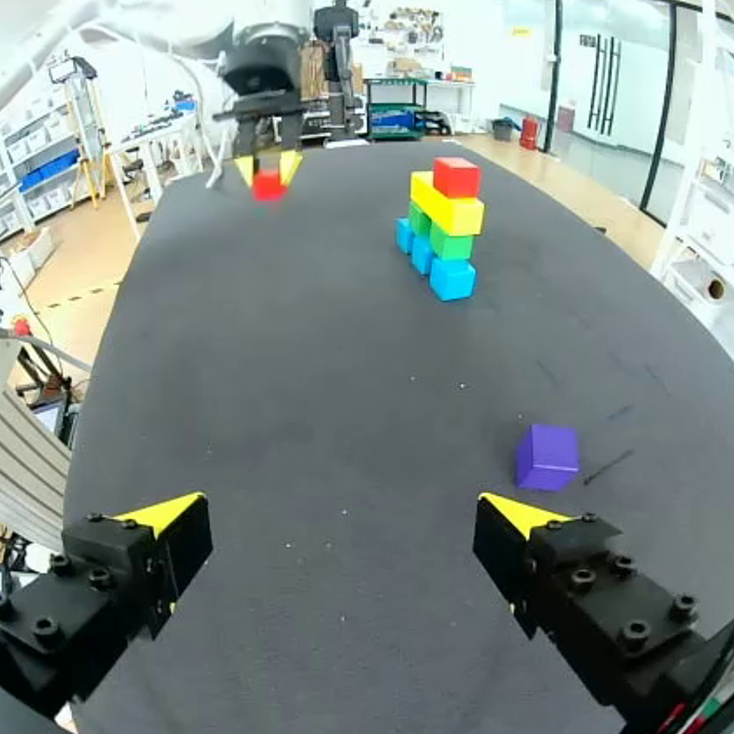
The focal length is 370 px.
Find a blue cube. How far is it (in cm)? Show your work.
Location: (451, 276)
Edge pixels: (430, 279), (474, 279)
Span in the image = 474 - 430 = 44 px
True span ≈ 4.0 cm
Depth = focal length * true span / span in the image = 370 * 4.0 / 44 = 33.6 cm
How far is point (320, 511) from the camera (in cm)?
20.3
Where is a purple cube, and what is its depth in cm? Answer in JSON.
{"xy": [547, 460], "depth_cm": 18.3}
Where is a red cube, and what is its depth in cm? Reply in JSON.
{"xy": [455, 173], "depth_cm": 26.8}
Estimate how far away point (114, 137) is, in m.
2.65
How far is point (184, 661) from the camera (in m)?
0.14
